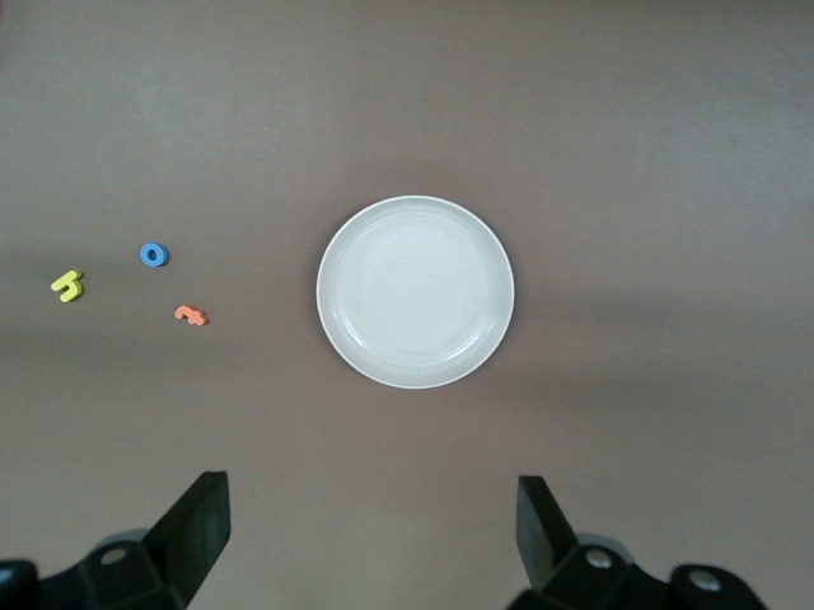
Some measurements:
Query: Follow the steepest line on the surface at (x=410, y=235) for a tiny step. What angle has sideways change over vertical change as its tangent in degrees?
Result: 86
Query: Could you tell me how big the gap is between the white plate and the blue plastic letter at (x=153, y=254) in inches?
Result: 6.4
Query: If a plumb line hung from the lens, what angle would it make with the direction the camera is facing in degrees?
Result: 13
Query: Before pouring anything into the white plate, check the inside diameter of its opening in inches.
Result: 7.4
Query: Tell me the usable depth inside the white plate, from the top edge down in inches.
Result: 0.7
